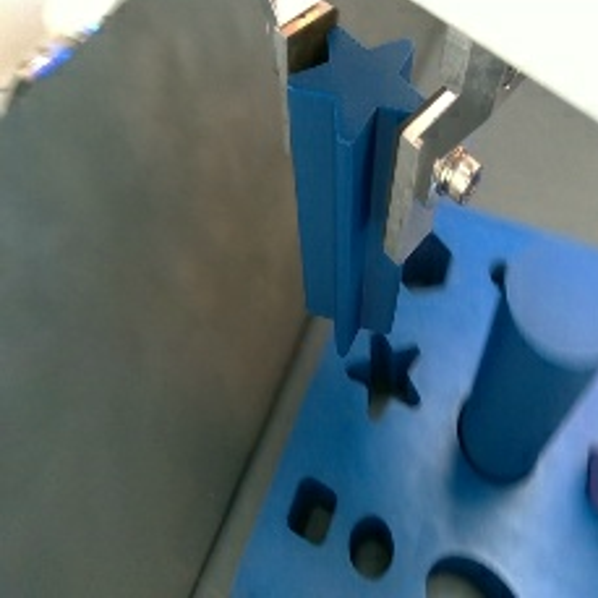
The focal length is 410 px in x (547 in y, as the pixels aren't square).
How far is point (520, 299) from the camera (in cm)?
14.5
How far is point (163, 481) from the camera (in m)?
0.24
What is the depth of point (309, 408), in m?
0.24
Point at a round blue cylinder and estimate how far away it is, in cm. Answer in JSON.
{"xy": [560, 317], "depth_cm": 14.0}
